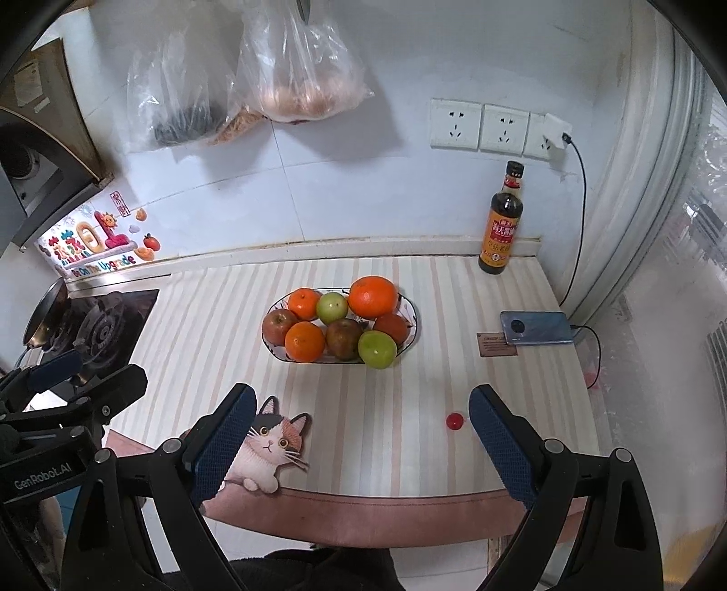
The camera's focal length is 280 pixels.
the surface at 196,243/the surface at 500,136 farther from lens: The surface at 196,243
depth reading for the surface at 155,209: 52 centimeters
estimated depth of the surface at 318,509: 33 centimeters
estimated depth of the surface at 474,230: 56 centimeters
the surface at 548,357 camera depth: 43 centimeters
distance from camera to the surface at 379,502: 33 centimeters
